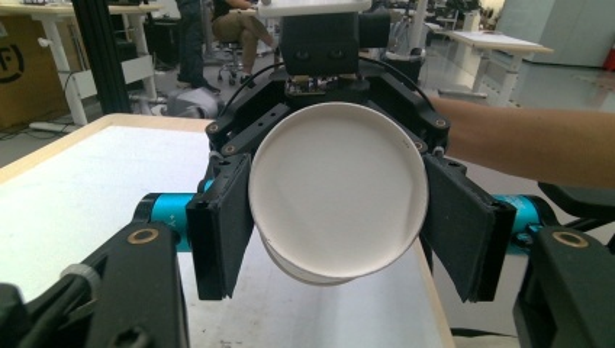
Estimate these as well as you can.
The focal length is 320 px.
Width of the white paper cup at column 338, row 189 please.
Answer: Looks like 5 centimeters.
